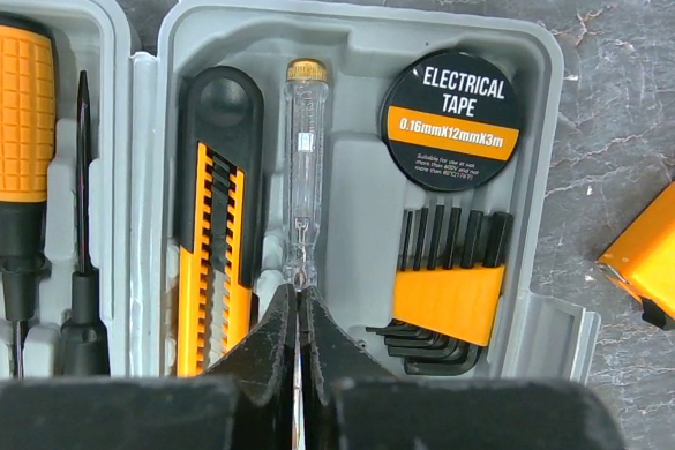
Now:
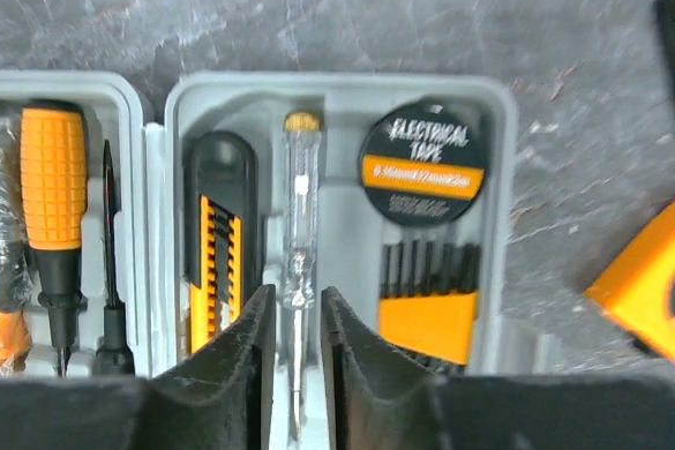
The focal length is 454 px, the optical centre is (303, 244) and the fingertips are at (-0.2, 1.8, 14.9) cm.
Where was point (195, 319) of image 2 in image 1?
[184, 289]
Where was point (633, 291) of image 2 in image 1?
[655, 256]
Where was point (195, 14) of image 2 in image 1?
out of view
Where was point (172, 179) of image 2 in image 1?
[164, 122]
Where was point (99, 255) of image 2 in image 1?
[69, 211]
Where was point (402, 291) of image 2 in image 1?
[421, 263]
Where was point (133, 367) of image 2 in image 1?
[106, 345]
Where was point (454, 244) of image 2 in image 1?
[483, 211]
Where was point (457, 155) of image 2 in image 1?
[491, 111]
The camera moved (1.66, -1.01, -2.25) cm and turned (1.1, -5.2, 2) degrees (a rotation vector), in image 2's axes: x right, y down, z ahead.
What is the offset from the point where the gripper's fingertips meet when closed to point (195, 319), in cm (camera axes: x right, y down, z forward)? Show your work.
In image 1: (184, 289)
Lens distortion: small
With the camera's turn undone = (184, 289) rotated by (-1.1, 5.2, -2) degrees = (229, 300)
Parallax in x = 229 - 195 = 34 px
Pixels from centre = 229 - 303 = -74 px
Depth = (focal length × move right - pixels from centre × move ahead) / parallax = (454 × 1.66 - (-74) × (-2.25)) / 34 = (753.64 - 166.5) / 34 = 587.14 / 34 = 17.3 cm
Right of the camera = (x - centre x) × depth / focal length = (195 - 303) × 17.3 / 454 = -4.1 cm
Down from the camera = (y - centre y) × depth / focal length = (319 - 244) × 17.3 / 454 = 2.9 cm
From the fingertips = (right, down, depth) - fingertips = (-4.1, 2.9, 17.3) - (-0.2, 1.8, 14.9) = (-3.9, 1.1, 2.4) cm
Between the fingers? no
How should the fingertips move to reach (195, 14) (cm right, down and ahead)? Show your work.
In image 1: out of view, so can't triangulate
Depth by eye ≈ 17.6 cm
Right of the camera = (x - centre x) × depth / focal length = (195 - 303) × 17.6 / 454 = -4.2 cm
Down from the camera = (y - centre y) × depth / focal length = (14 - 244) × 17.6 / 454 = -8.9 cm
From the fingertips = (right, down, depth) - fingertips = (-4.2, -8.9, 17.6) - (-0.2, 1.8, 14.9) = (-4.0, -10.7, 2.7) cm
Between the fingers? no
